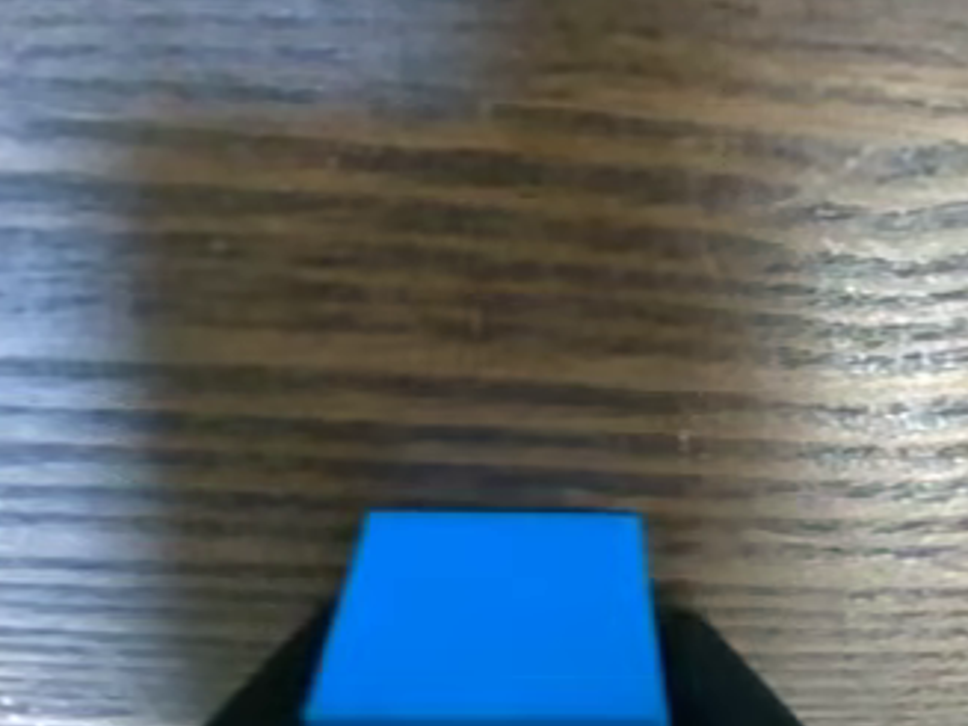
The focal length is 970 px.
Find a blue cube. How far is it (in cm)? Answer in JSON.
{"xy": [489, 718], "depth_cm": 6.7}
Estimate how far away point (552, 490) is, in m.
0.090
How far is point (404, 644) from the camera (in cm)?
7.4
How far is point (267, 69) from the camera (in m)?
0.076
